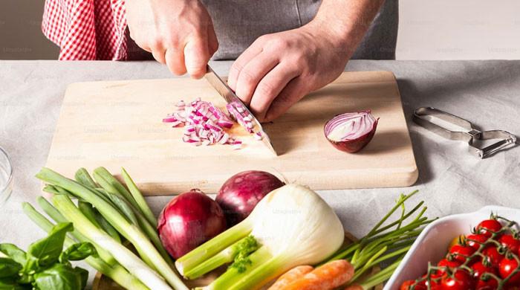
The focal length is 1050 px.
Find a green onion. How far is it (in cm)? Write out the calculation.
Pixel: (139, 198)
Edges: (121, 168), (156, 227)
Span in the image = √((156 - 121)² + (227 - 168)²) = 69 px
Physical span ≈ 7.2 cm
Depth = focal length · physical span / span in the image = 1050 · 7.2 / 69 = 109.6 cm
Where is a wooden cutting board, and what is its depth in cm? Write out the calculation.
Pixel: (186, 166)
Edges: (56, 134), (409, 140)
Span in the image = √((409 - 56)² + (140 - 134)²) = 353 px
Physical span ≈ 41.4 cm
Depth = focal length · physical span / span in the image = 1050 · 41.4 / 353 = 123.1 cm
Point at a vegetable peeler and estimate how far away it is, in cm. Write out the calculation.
Pixel: (465, 131)
Edges: (414, 114), (513, 146)
Span in the image = √((513 - 414)² + (146 - 114)²) = 104 px
Physical span ≈ 12.3 cm
Depth = focal length · physical span / span in the image = 1050 · 12.3 / 104 = 124.2 cm
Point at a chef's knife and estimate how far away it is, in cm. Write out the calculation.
Pixel: (237, 105)
Edges: (206, 68), (277, 154)
Span in the image = √((277 - 206)² + (154 - 68)²) = 112 px
Physical span ≈ 13.3 cm
Depth = focal length · physical span / span in the image = 1050 · 13.3 / 112 = 124.7 cm
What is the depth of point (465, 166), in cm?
120.4
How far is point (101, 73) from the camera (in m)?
1.384
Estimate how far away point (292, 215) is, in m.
1.031
